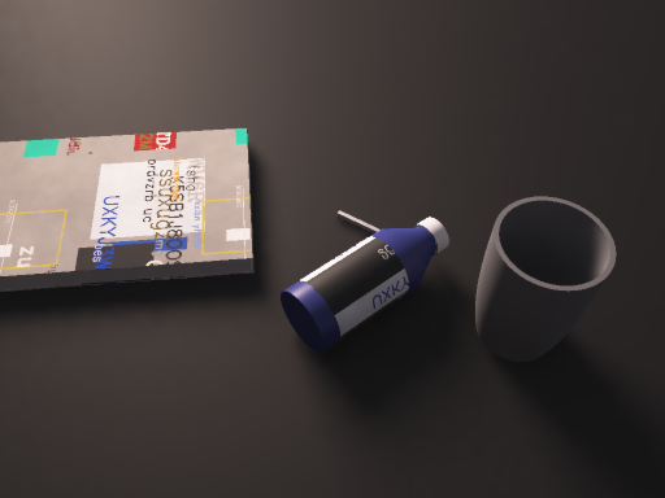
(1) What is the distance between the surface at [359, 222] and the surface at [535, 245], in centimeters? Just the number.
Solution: 16.0
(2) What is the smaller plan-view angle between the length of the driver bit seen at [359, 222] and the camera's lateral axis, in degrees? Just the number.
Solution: 31
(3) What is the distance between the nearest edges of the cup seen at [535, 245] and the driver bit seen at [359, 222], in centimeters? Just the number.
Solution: 10.2
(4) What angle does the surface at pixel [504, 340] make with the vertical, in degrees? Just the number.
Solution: 8
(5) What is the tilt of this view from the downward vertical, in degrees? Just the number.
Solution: 38
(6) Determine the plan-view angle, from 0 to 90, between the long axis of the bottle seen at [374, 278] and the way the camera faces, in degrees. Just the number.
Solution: 50
